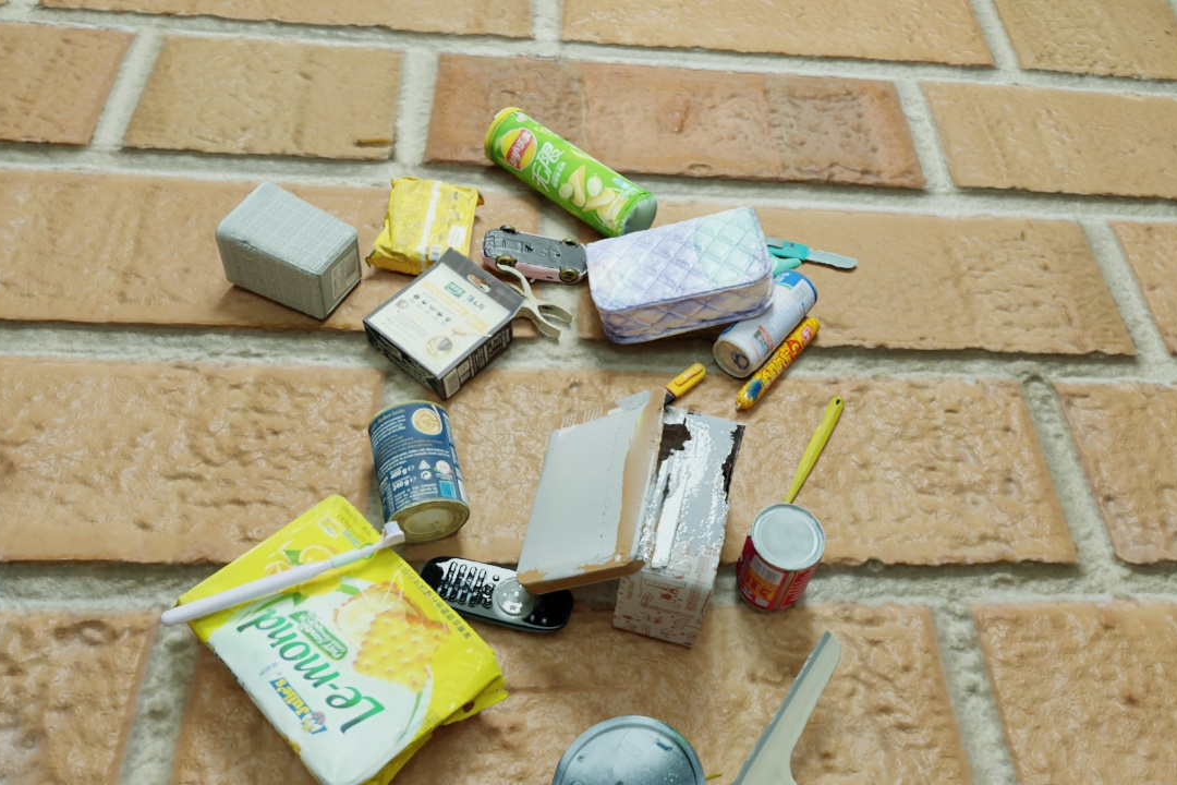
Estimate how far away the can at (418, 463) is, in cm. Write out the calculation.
Edge pixels: (404, 402), (434, 541)
True size parallel to the image plane ~ 12.9 cm
Size in the image = sqrt((434 - 404)**2 + (541 - 402)**2) = 142 px
Focal length ~ 1000 px
Distance from the camera = focal length * true size / size in the image = 1000 * 12.9 / 142 = 90.8 cm
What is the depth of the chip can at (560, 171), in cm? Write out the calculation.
Edge pixels: (489, 125), (649, 227)
True size parallel to the image plane ~ 22.2 cm
Size in the image = sqrt((649 - 489)**2 + (227 - 125)**2) = 190 px
Distance from the camera = focal length * true size / size in the image = 1000 * 22.2 / 190 = 116.8 cm
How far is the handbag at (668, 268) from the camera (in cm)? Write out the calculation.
Edge pixels: (590, 296), (768, 256)
True size parallel to the image plane ~ 19.5 cm
Size in the image = sqrt((768 - 590)**2 + (296 - 256)**2) = 182 px
Distance from the camera = focal length * true size / size in the image = 1000 * 19.5 / 182 = 107.1 cm
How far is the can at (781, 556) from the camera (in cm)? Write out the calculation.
Edge pixels: (804, 508), (754, 607)
True size parallel to the image plane ~ 9.8 cm
Size in the image = sqrt((804 - 754)**2 + (607 - 508)**2) = 111 px
Distance from the camera = focal length * true size / size in the image = 1000 * 9.8 / 111 = 88.3 cm
